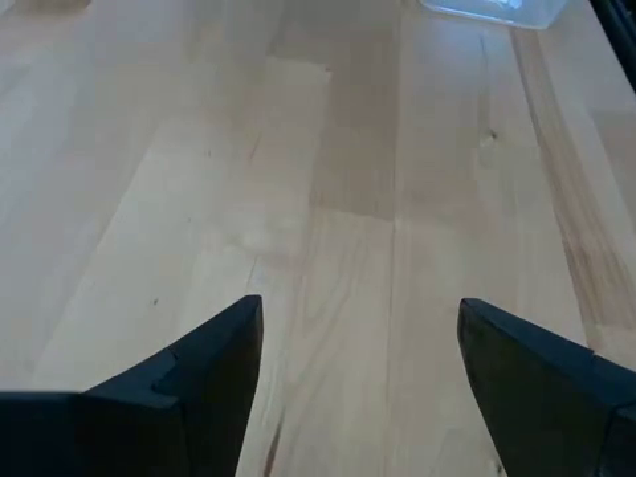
Comparing how far the spot at column 47, row 371 and the spot at column 555, row 127 are from the camera, the farther is the spot at column 555, row 127.
The spot at column 490, row 425 appears at a camera distance of 89 millimetres.
From where the picture was taken, the spot at column 280, row 345 is about 183 millimetres away.
The distance between the camera and the spot at column 278, row 436 comes out to 162 millimetres.
